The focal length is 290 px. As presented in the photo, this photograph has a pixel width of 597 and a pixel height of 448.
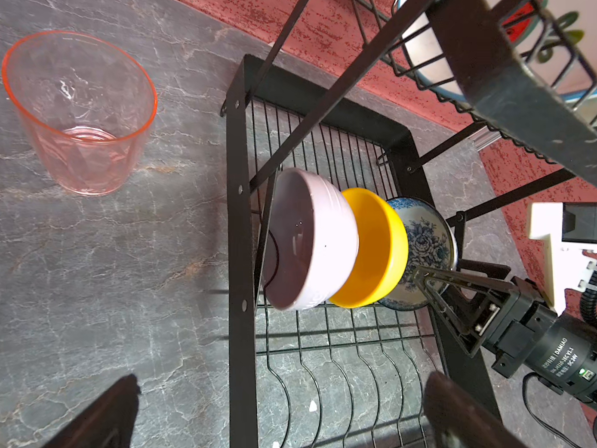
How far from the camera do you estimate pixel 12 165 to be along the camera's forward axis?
21.5 cm

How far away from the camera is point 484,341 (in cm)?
26.2

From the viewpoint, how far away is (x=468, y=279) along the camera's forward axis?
278 millimetres

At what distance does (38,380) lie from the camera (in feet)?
0.591

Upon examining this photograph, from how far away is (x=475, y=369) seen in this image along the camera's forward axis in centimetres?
34.2

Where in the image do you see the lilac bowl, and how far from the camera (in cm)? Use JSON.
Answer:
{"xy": [311, 240], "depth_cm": 21.1}

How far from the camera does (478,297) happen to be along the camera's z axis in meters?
0.280

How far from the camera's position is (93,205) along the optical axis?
238mm

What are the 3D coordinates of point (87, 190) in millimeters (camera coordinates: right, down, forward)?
(-171, -25, 224)

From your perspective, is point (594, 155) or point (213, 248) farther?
point (213, 248)

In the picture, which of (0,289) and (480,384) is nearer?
(0,289)

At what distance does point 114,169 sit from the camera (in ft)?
0.681

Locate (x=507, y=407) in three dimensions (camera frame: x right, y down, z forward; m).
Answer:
(0.306, 0.252, 0.446)

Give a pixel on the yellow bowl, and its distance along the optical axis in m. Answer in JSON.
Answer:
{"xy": [376, 254], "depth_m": 0.263}

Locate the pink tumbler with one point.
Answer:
[81,115]

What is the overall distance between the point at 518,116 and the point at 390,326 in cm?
30.4

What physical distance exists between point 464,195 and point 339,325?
0.464 metres

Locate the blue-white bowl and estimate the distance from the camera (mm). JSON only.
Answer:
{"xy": [425, 236], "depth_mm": 343}

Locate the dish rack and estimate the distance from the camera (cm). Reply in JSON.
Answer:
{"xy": [242, 245], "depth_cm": 23.7}

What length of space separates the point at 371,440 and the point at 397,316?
0.458 feet

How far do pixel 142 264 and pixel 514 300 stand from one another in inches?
12.29
